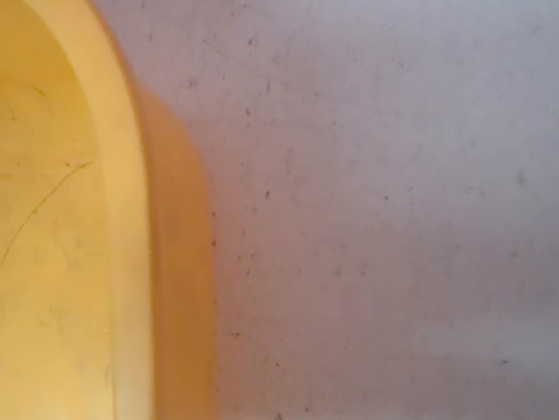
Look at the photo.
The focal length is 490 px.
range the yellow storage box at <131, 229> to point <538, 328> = 10.1 cm.
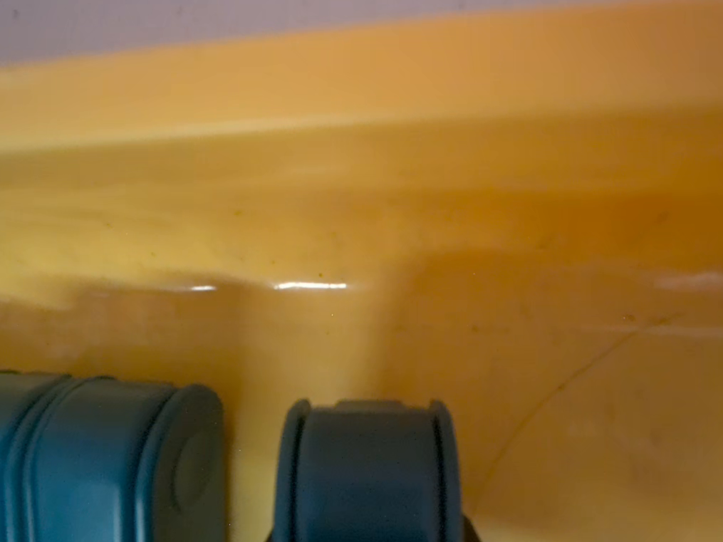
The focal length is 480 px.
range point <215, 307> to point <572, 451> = 8.9 cm.
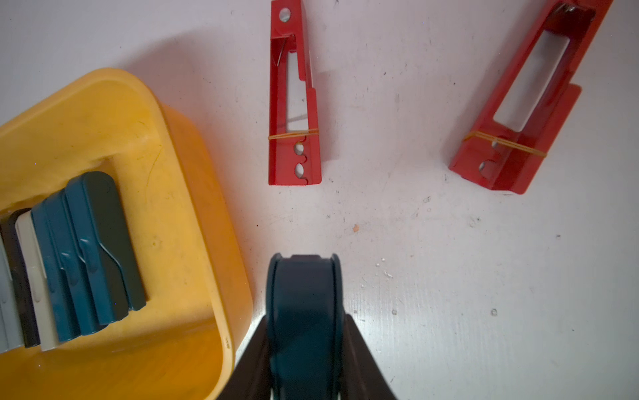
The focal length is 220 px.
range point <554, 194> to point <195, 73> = 32.6 cm.
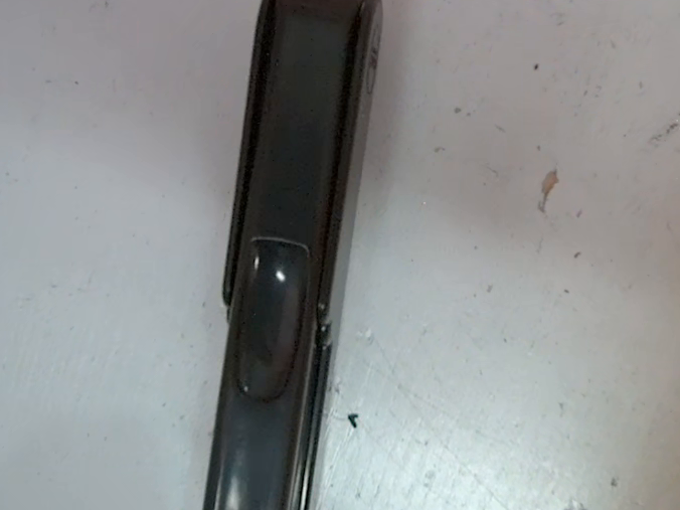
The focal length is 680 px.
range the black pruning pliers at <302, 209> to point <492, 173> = 5.6 cm.
